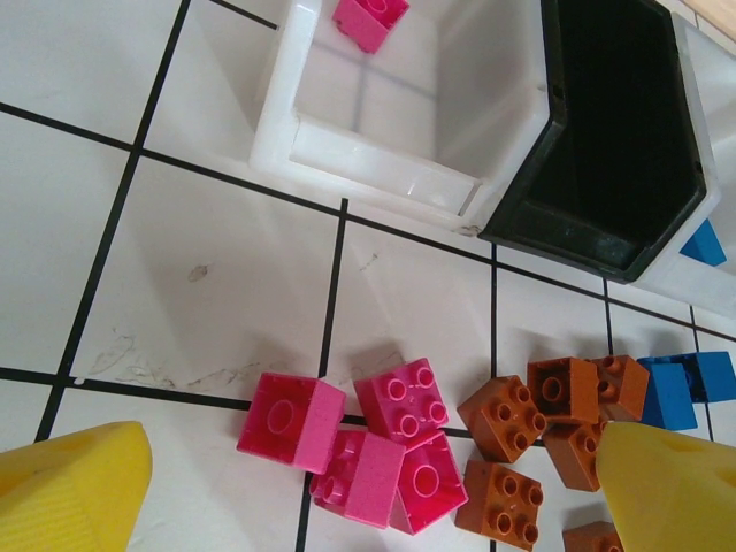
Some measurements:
Tap the pink brick at <294, 414> on its left side, camera view. Does the pink brick at <294, 414> end up farther or closer, relative to the orange brick at <501, 419>? Return JSON.
=> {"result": "closer"}
Suppose the picture is spun 180°: on which side of the orange brick at <501, 419> does the pink brick at <294, 414> land, right or left? Return JSON.
=> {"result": "right"}
